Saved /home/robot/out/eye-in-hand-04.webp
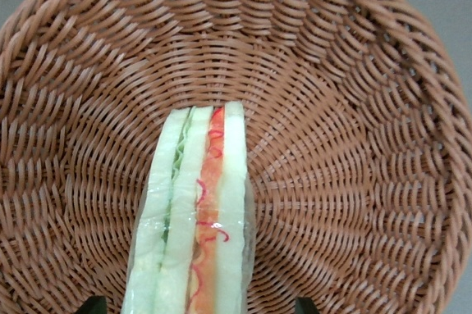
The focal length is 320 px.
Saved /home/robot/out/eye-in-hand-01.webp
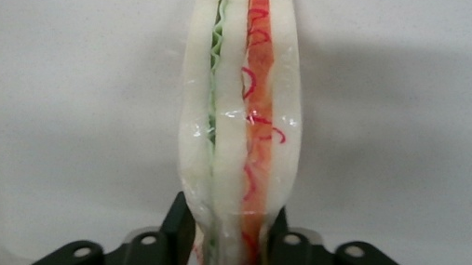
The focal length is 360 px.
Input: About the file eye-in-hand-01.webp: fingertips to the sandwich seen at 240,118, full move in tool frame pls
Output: 0.5 centimetres right, 4.8 centimetres up and 2.4 centimetres back from the fingertips.
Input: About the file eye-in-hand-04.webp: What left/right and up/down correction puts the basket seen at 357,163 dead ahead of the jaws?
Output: 9.9 centimetres right and 6.8 centimetres up to line up with the basket seen at 357,163.
